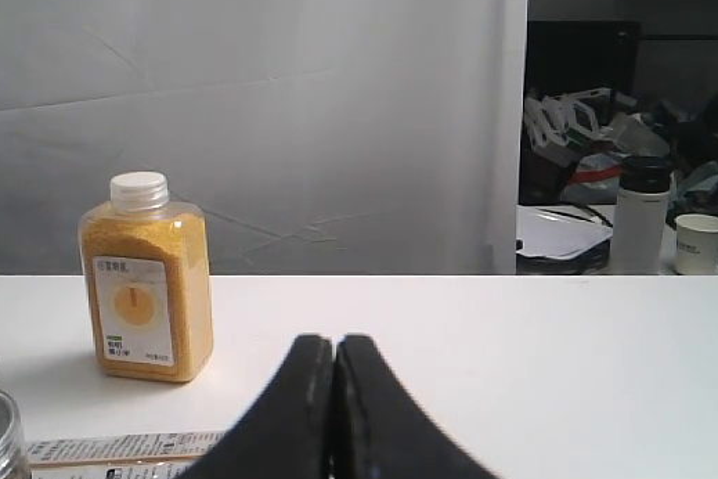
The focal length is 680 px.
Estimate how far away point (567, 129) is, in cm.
303.4
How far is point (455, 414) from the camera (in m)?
0.49
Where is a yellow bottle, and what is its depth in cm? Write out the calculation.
Pixel: (141, 241)
Endpoints: (136, 173), (155, 379)
Size in the image = √((155 - 136)² + (379 - 173)²) = 207 px
Real size ≈ 16.0 cm
Depth = focal length · real size / size in the image = 680 · 16.0 / 207 = 52.6 cm
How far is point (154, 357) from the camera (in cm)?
53.0
